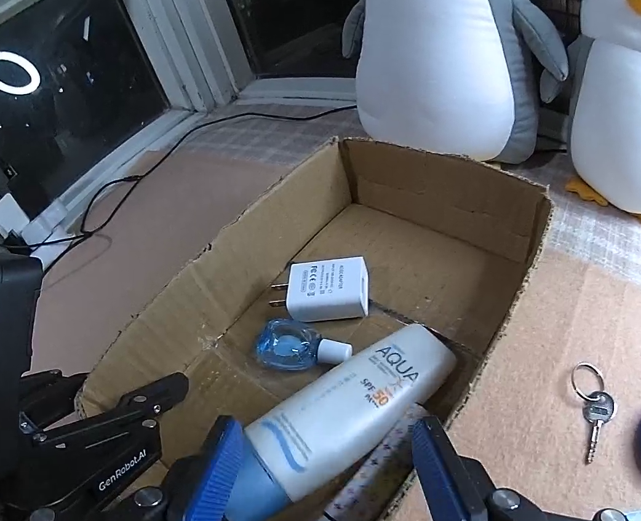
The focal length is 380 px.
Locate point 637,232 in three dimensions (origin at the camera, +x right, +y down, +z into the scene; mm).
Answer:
(267, -38, 241)

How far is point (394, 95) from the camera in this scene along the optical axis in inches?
11.98

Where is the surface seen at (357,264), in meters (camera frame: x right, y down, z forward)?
(0.023, 0.002, 0.234)

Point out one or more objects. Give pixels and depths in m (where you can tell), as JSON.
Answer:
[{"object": "patterned slim tube", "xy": [374, 477], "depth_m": 0.149}, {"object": "ring", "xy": [598, 413]}]

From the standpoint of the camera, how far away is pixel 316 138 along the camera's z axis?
0.437 meters

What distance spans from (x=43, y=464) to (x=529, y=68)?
0.408m

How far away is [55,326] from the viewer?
1.055 ft

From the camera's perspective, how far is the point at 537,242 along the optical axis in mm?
192

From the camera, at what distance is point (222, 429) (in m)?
0.101

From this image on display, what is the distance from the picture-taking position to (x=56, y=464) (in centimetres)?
10.6

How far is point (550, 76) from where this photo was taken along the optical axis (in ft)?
0.834

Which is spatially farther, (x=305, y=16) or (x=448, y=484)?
(x=305, y=16)

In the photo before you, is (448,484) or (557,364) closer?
(448,484)

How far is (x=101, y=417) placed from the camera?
0.149 metres

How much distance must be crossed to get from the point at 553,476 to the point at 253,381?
7.22 inches

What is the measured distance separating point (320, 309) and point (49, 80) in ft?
1.799

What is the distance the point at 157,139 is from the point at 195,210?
0.278 meters
